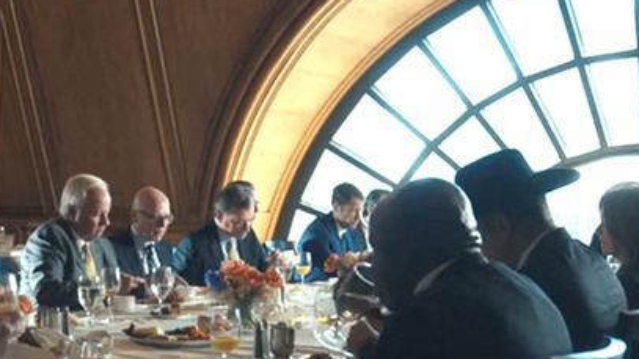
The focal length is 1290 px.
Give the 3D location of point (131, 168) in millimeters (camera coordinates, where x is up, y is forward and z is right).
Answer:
(89, 10277, -1509)

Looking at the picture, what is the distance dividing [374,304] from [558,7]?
580cm

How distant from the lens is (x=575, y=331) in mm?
3542

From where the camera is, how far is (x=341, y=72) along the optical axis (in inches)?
404

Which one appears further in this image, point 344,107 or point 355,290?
point 344,107

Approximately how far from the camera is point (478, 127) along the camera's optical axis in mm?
10118

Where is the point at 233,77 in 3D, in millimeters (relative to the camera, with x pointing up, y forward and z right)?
(770, 9752, -653)

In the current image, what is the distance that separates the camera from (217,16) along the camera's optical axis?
31.9 feet

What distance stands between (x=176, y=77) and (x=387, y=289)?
24.4ft

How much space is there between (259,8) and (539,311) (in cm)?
712

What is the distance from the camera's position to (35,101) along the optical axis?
10.6 meters

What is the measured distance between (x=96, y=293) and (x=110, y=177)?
5849 millimetres

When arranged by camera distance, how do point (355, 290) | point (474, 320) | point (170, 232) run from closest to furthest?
point (474, 320) < point (355, 290) < point (170, 232)

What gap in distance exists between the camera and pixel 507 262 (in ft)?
11.4

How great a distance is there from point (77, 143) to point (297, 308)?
5.64m

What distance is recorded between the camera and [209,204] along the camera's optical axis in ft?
32.6

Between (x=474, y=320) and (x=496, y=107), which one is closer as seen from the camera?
(x=474, y=320)

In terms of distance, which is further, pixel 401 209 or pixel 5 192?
pixel 5 192

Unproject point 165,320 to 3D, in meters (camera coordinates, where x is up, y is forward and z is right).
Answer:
(-0.55, 5.02, -0.60)

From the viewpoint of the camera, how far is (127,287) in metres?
5.85

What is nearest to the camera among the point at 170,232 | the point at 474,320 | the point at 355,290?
the point at 474,320

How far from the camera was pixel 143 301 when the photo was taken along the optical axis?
584 cm

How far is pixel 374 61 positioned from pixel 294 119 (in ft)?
2.54
